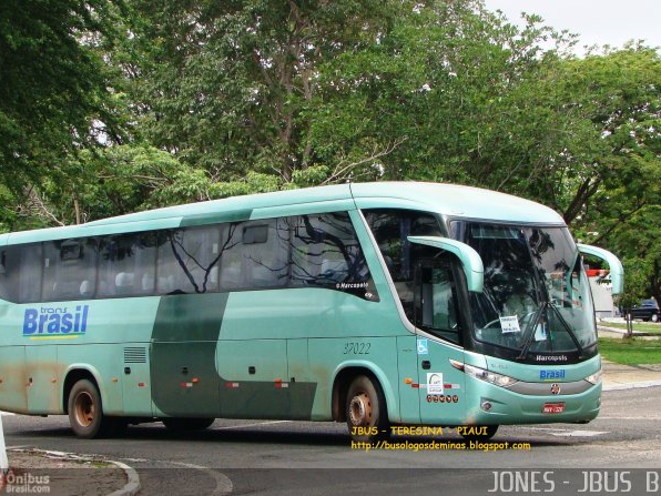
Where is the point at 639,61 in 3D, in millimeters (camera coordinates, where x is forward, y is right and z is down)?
(42291, 10966, -6615)

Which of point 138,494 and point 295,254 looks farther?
point 295,254

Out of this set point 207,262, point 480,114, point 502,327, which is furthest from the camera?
point 480,114

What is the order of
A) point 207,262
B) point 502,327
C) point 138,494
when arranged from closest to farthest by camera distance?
point 138,494 → point 502,327 → point 207,262

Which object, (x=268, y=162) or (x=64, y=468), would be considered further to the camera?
(x=268, y=162)

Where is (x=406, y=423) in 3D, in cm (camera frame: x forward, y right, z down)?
(1557, 99, 229)

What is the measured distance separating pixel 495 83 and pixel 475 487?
82.6 ft

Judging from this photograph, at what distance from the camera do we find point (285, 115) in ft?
146

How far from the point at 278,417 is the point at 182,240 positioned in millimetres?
3482

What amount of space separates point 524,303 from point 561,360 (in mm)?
872

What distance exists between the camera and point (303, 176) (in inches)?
1471

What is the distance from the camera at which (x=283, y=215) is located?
685 inches

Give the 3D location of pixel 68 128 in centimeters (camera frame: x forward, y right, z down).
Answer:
(1847, -407, -186)

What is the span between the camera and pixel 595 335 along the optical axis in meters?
16.0

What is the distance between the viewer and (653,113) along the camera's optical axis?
138ft

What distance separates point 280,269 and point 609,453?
5.54m

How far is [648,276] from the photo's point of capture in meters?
43.4

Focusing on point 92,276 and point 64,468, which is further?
point 92,276

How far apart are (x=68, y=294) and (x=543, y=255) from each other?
29.1 ft

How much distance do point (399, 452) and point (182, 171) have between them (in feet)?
79.8

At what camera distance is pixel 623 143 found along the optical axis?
41.2 metres

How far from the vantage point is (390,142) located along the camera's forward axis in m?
34.8

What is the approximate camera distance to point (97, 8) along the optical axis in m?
16.8
